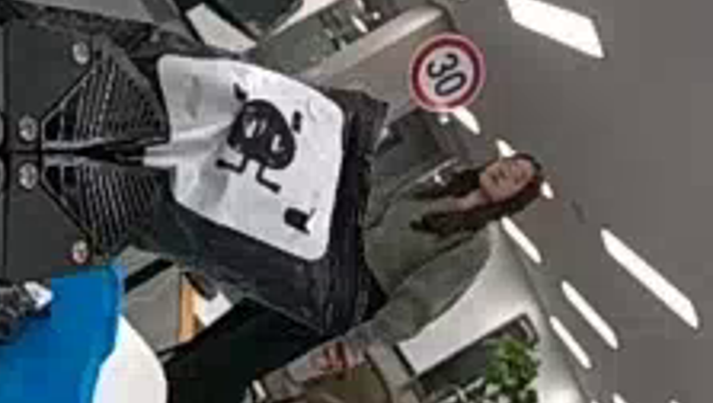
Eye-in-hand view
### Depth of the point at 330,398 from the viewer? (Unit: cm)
253.9 cm.

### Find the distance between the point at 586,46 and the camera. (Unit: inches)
155.6 in.

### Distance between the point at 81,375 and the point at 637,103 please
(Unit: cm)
381.2 cm.

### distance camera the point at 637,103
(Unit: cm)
383.7 cm.

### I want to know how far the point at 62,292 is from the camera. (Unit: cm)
64.5 cm.

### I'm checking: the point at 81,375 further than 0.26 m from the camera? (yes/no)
Yes.

